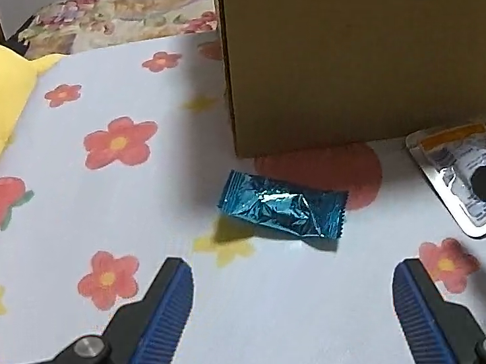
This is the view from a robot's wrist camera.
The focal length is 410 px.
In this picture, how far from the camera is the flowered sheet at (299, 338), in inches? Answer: 6.7
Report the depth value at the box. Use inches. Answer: 8.8
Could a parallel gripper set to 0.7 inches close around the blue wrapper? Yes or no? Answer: No.
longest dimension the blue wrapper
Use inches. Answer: 2.6
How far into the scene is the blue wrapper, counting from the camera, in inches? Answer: 8.2
